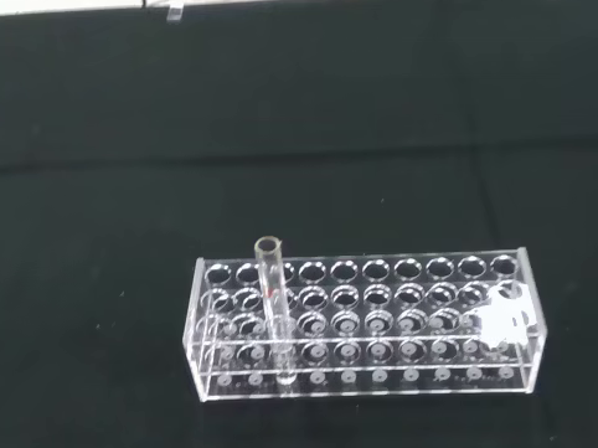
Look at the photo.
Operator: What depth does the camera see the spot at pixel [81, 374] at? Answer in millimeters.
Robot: 601 millimeters
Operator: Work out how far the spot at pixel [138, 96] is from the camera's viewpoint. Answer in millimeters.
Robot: 881 millimeters
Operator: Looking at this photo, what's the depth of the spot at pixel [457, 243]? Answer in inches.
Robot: 26.5 inches
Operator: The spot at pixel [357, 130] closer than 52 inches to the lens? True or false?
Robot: true
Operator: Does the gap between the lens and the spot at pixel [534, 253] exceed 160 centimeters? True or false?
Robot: false
